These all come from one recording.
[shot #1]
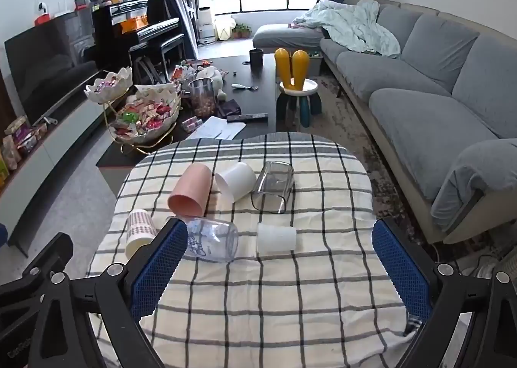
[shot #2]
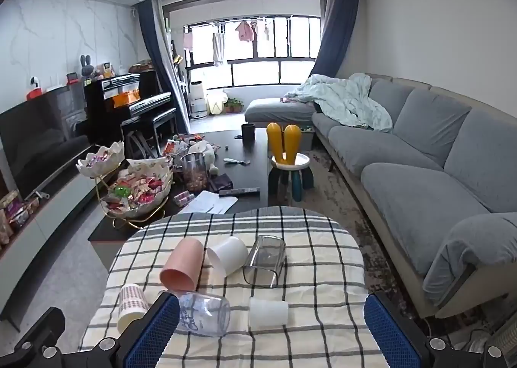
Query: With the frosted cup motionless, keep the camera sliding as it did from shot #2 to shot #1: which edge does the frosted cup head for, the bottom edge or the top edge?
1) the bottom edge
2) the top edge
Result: 2)
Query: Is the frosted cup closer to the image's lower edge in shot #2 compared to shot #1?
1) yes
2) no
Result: 1)
